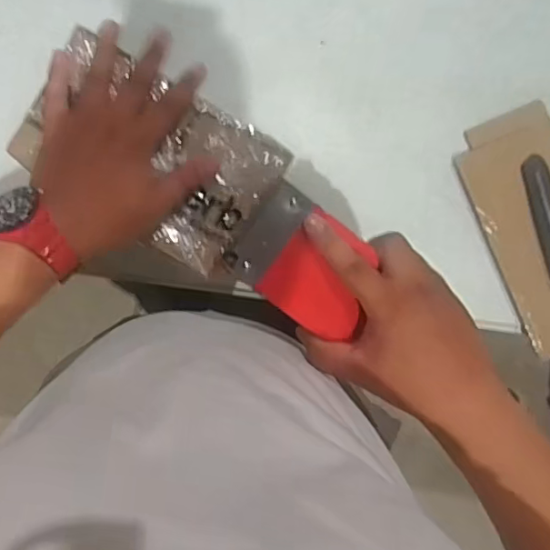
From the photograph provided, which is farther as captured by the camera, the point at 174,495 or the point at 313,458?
the point at 313,458

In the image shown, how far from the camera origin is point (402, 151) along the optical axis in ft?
2.24

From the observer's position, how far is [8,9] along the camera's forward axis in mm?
637

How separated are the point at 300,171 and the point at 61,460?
50.6 cm

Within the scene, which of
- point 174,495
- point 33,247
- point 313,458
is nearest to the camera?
point 174,495

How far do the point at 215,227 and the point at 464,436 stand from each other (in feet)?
0.71

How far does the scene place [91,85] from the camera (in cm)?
38.7

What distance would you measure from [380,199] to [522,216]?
0.15 metres

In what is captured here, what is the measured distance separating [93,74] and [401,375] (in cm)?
31.0

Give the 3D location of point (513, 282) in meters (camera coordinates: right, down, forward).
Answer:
(0.263, 0.004, 0.698)

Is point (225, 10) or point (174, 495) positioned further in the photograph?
point (225, 10)

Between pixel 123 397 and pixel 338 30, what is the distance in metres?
0.55

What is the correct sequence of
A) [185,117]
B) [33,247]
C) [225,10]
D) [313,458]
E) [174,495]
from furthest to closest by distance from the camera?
[225,10] → [185,117] → [33,247] → [313,458] → [174,495]

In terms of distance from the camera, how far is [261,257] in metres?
0.41

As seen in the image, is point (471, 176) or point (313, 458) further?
point (471, 176)

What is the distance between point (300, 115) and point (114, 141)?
34.8 centimetres

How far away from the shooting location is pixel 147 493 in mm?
236

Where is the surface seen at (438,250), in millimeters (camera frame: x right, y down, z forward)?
(182, -32, 690)

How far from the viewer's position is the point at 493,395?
1.301ft

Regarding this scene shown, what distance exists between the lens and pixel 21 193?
359 mm

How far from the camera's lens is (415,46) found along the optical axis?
678 millimetres

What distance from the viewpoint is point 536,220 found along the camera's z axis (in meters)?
0.68

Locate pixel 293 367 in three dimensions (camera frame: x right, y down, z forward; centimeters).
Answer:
(0.9, 6.3, 40.0)
